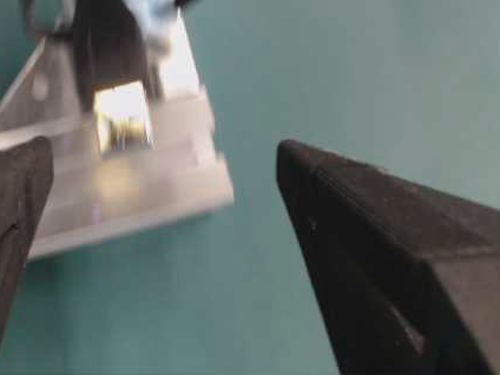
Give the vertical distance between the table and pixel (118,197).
2.6 cm
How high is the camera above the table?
22.5 cm
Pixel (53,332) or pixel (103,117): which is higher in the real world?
Pixel (103,117)
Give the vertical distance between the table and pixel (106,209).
2.5 cm
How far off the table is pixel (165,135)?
2.7 cm
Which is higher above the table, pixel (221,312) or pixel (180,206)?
Pixel (180,206)
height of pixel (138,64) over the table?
6.5 cm
